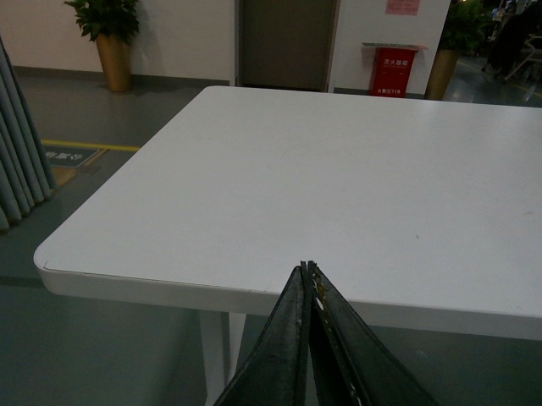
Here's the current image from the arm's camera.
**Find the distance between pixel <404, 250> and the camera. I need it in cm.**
That's 29.2 centimetres.

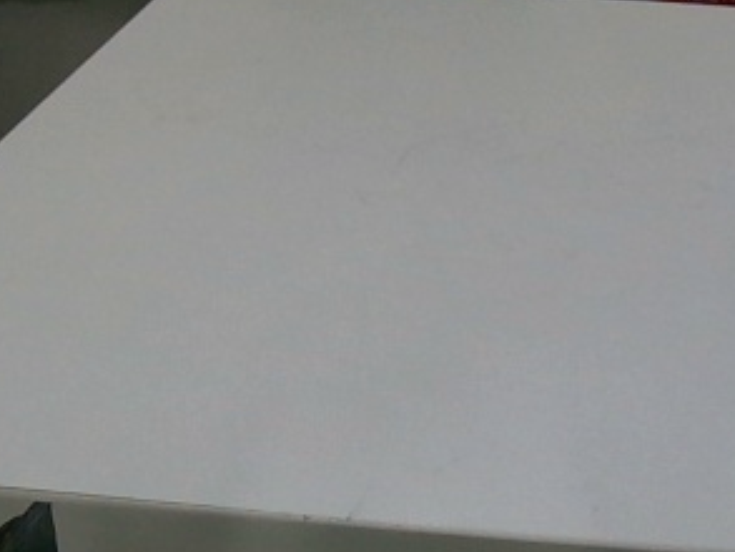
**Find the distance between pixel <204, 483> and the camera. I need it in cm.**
That's 26.8 centimetres.

